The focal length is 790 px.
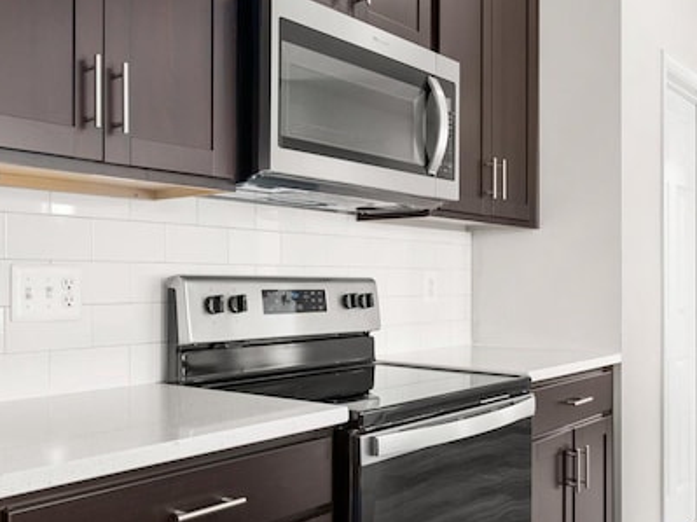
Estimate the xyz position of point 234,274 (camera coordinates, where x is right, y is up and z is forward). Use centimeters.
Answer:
(-30, -4, 213)

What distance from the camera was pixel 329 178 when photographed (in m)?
1.88

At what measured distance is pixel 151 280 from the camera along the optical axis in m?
1.95

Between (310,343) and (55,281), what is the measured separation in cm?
72

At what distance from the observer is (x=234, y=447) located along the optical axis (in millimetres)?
1350

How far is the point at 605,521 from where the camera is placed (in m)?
2.57

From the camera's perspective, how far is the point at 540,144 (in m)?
2.86

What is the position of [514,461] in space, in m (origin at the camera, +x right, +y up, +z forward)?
(0.44, -0.53, 2.04)

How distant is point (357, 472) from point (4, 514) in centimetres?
69

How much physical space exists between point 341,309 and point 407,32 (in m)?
0.82

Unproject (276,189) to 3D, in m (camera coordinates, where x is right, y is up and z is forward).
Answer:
(-0.17, 0.17, 1.91)

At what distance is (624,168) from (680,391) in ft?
4.14

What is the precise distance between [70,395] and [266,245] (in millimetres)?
701

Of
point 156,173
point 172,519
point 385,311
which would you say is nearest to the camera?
point 172,519

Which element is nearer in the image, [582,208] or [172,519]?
[172,519]

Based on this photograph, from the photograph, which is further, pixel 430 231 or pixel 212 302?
pixel 430 231

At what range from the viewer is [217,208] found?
2.12 m

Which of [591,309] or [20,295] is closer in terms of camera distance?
[20,295]

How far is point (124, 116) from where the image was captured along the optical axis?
154cm

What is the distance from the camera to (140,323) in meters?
1.91

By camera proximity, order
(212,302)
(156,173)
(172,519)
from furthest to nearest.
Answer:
(212,302), (156,173), (172,519)

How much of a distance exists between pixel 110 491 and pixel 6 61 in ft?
2.44

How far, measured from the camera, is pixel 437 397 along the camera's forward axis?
1788 mm
